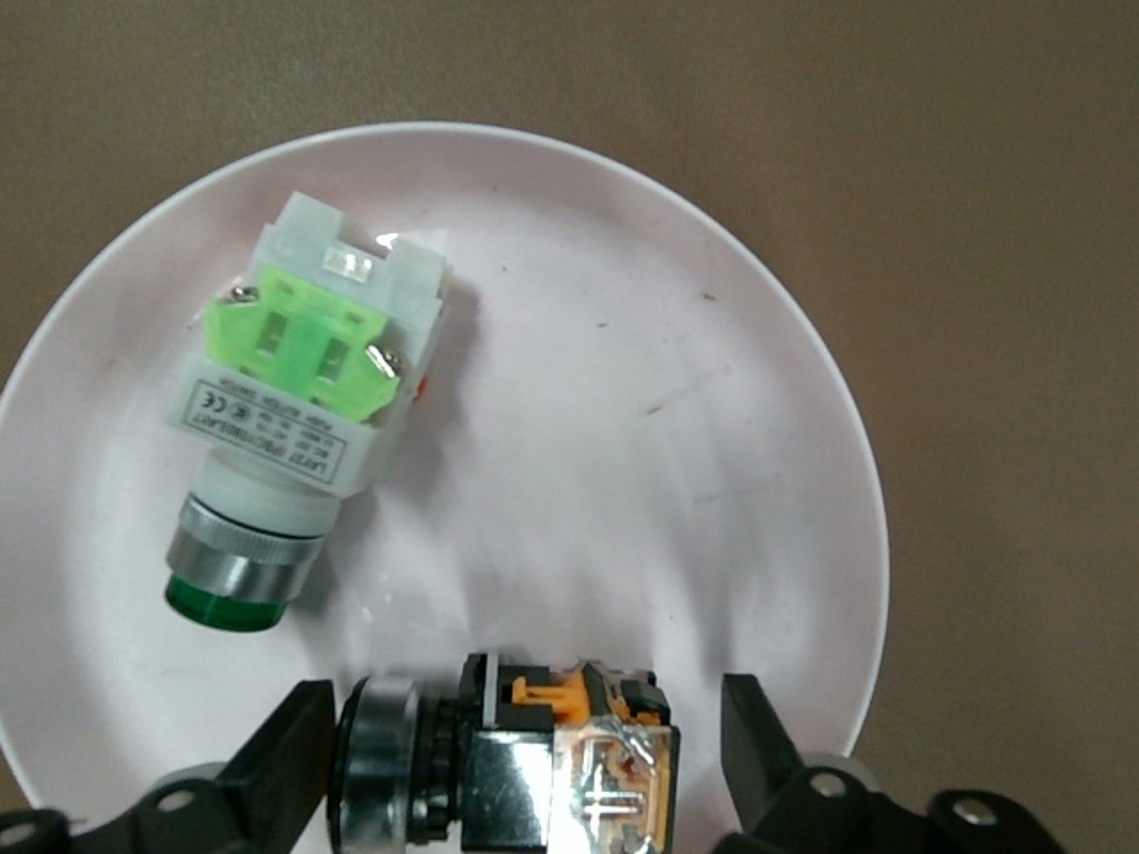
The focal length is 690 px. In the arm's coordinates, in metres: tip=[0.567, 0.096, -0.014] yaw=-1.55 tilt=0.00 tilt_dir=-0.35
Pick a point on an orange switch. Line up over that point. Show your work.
Orange switch: at (518, 767)
Where the gripper would land: (531, 695)
Gap right in the picture ≈ 0.000 m
Gap up in the picture ≈ 0.001 m
Picture right, in the arm's axes = (cos(yaw), sin(yaw)) = (cos(-1.55), sin(-1.55)) = (0.021, -1.000)
Picture up, in the arm's axes = (-sin(yaw), cos(yaw)) = (1.000, 0.021)
Move = gap right · picture right + gap up · picture up = 0.000 · (0.021, -1.000) + 0.001 · (1.000, 0.021) = (0.001, 0.000) m
Goal = tip + move = (0.567, 0.096) + (0.001, 0.000) = (0.568, 0.096) m
Distance to move = √(0.001² + 0.000²) = 0.001 m
Lined up to begin with (within 0.02 m)? 0.001 < 0.02, so yes
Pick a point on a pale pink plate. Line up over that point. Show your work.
Pale pink plate: at (677, 410)
Where the gripper would land: (531, 695)
Gap right in the picture ≈ 0.034 m
Gap up in the picture ≈ 0.068 m
Picture right, in the arm's axes = (cos(yaw), sin(yaw)) = (cos(-1.55), sin(-1.55)) = (0.021, -1.000)
Picture up, in the arm's axes = (-sin(yaw), cos(yaw)) = (1.000, 0.021)
Move = gap right · picture right + gap up · picture up = 0.034 · (0.021, -1.000) + 0.068 · (1.000, 0.021) = (0.069, -0.033) m
Goal = tip + move = (0.567, 0.096) + (0.069, -0.033) = (0.636, 0.063) m
Distance to move = √(0.069² + (-0.033)²) = 0.076 m
Lined up to begin with (within 0.02 m)? 0.076 ≥ 0.02, so no
